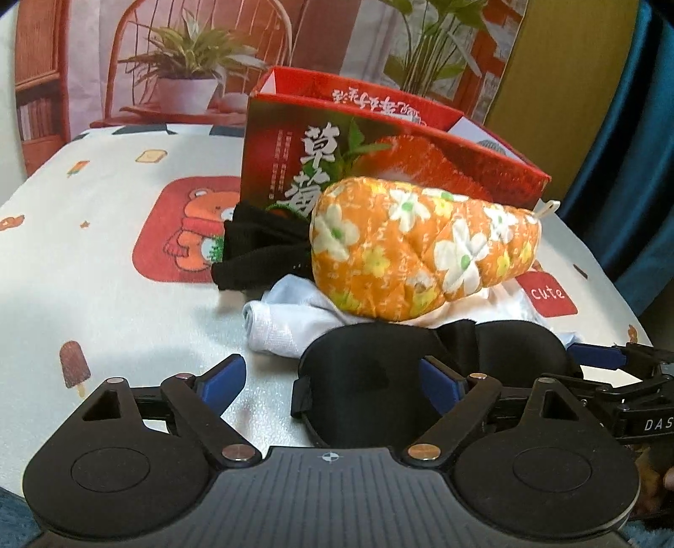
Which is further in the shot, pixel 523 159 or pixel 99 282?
pixel 523 159

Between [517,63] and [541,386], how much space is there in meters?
0.828

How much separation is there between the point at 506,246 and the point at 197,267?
0.248 meters

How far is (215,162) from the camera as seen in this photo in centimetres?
37.3

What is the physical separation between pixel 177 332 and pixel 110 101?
666 mm

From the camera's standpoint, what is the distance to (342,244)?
179 mm

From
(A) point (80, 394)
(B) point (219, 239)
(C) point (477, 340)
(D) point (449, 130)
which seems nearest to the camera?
(A) point (80, 394)

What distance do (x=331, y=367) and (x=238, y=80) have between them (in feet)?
2.085

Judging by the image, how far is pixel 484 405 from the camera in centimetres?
7.7

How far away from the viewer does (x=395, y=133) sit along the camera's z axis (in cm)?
22.8

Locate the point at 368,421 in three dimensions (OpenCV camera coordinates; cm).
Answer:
(1.9, 6.9, 14.7)

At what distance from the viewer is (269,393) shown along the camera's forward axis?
18.0cm

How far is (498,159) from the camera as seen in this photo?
244 mm

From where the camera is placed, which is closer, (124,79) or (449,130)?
(449,130)

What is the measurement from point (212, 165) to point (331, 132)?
21.0cm

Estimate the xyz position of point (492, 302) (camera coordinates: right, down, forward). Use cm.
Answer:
(13.8, 1.5, 24.4)

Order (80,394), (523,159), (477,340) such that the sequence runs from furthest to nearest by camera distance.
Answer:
(523,159) → (477,340) → (80,394)

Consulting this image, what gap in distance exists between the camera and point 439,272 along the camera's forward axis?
0.199 meters

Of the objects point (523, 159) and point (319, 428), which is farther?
point (523, 159)

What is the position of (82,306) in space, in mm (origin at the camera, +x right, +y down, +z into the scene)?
(-186, 17, 182)

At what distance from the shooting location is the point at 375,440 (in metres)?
0.142

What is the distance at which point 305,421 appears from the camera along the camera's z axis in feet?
0.513

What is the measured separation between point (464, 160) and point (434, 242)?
4.32 inches
